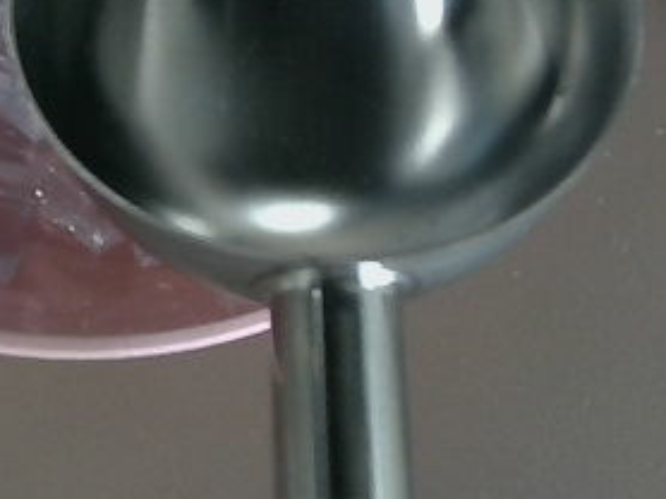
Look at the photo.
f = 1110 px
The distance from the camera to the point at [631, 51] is 14.1 cm.
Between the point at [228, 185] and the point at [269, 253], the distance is 0.9 cm.
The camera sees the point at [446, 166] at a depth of 12.5 cm.
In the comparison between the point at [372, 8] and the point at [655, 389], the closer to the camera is the point at [372, 8].
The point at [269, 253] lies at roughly 11.8 cm from the camera.
